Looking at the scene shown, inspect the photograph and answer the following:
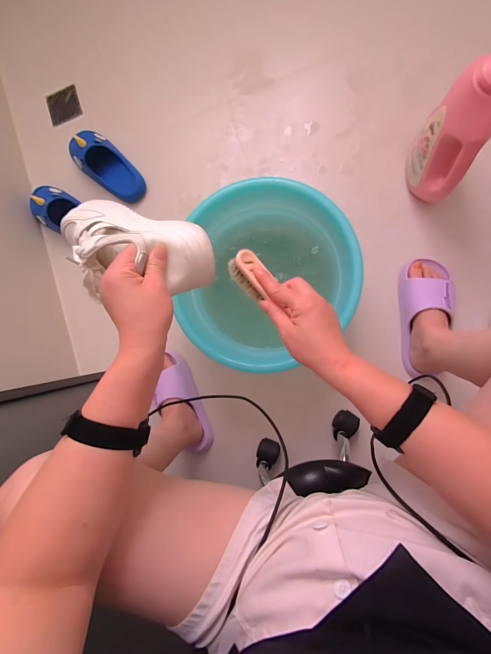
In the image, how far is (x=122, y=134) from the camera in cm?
81.0

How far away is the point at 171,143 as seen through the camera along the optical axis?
0.783 meters

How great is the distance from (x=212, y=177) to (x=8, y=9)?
2.556ft

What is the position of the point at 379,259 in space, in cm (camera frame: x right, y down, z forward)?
(31.1, -15.6, 69.3)

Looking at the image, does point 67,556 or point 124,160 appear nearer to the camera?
point 67,556

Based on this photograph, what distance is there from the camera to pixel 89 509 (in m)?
0.255

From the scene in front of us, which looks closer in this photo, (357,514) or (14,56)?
(357,514)

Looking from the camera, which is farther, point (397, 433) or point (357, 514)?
point (357, 514)

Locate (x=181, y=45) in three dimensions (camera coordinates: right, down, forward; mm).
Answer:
(-175, -768, 814)

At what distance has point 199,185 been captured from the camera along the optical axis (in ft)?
2.494

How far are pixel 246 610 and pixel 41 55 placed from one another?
52.56 inches

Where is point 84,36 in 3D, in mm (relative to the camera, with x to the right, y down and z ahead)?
(-458, -825, 848)

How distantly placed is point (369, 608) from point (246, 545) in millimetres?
148

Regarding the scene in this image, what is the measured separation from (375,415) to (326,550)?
14.5cm

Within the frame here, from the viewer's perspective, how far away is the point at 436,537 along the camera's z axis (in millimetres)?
317

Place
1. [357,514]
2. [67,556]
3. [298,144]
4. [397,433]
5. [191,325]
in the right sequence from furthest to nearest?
[298,144]
[191,325]
[357,514]
[397,433]
[67,556]

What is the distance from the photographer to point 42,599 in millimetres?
218

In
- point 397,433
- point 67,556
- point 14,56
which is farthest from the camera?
point 14,56

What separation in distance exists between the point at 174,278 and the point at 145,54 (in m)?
0.863

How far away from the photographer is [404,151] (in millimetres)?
657

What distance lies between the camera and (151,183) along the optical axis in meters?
0.782

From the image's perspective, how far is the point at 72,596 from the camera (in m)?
0.237

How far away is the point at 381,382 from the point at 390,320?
444mm
